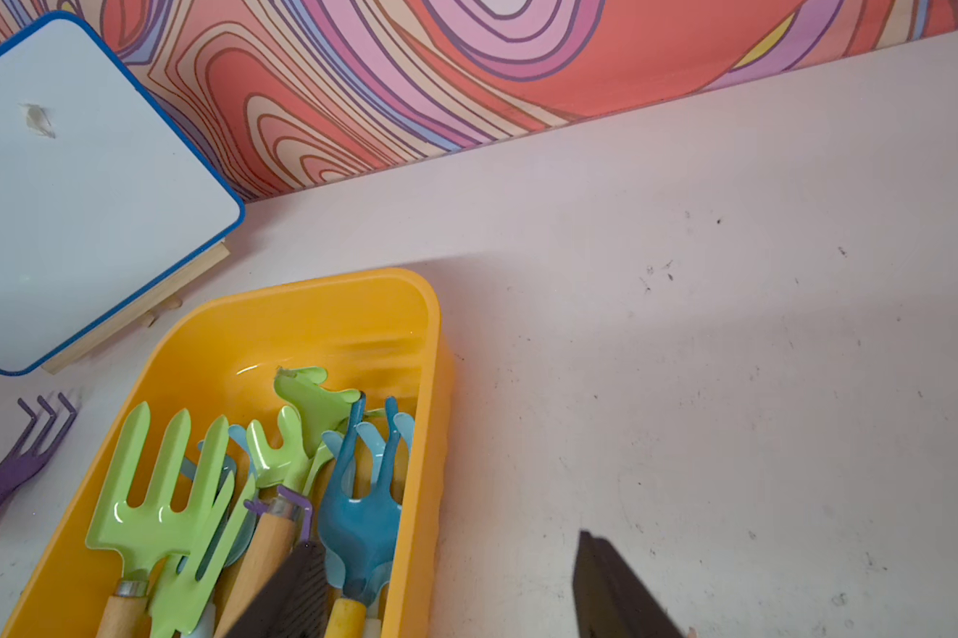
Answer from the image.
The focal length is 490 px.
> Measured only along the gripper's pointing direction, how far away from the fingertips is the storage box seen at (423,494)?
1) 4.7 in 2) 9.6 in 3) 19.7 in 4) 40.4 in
1
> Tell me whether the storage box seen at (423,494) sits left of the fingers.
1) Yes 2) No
1
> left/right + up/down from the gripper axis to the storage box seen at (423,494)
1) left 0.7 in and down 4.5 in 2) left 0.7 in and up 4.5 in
1
